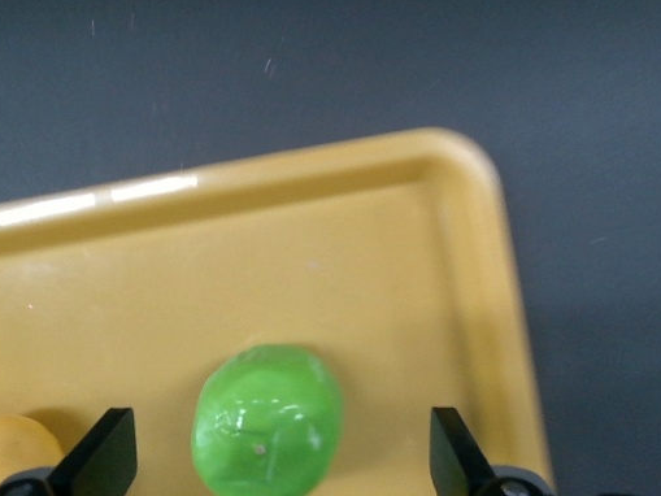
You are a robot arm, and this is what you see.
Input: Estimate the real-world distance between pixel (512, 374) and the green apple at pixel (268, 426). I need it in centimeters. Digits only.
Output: 13.2
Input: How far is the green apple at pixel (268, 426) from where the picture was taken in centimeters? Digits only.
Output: 21.9
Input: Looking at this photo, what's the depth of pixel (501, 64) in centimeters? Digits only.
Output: 29.8
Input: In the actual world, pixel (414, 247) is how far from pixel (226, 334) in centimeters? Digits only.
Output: 11.9
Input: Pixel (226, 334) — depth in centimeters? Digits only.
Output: 28.7
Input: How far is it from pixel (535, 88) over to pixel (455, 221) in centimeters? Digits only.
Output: 9.4
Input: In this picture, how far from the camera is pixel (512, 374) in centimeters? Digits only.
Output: 26.7
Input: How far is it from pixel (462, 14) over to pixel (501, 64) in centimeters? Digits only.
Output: 3.7
